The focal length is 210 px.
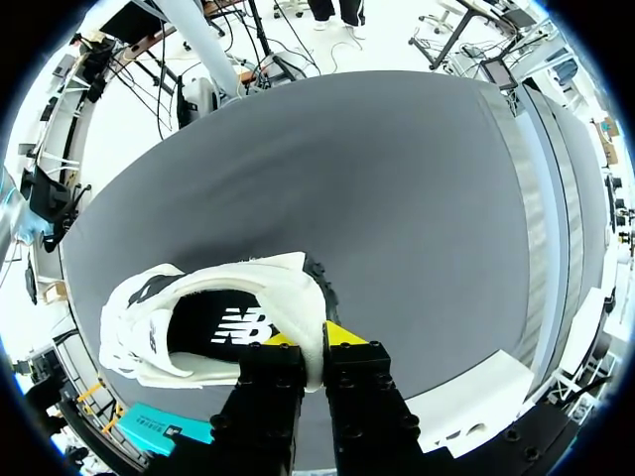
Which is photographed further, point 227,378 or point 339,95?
point 339,95

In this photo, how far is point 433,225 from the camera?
1.012ft

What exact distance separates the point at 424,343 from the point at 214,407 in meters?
0.493

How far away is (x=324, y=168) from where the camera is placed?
309mm

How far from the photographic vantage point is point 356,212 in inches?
12.27

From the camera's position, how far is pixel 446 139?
0.979ft

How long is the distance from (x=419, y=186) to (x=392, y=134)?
0.100 metres

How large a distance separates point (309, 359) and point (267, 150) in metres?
0.312

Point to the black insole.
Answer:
(222, 331)

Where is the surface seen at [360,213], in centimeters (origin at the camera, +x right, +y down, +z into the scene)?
(6.8, -4.5, 31.2)

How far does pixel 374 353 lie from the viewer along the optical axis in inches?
3.07

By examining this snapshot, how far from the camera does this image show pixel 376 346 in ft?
0.275

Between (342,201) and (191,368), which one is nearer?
(191,368)

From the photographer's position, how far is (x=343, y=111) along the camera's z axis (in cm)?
30.3

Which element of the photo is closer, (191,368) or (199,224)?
(191,368)

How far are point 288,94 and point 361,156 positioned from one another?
0.578ft

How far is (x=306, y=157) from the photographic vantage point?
309 millimetres

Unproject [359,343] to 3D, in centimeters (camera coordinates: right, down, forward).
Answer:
(2.1, 4.7, 8.9)
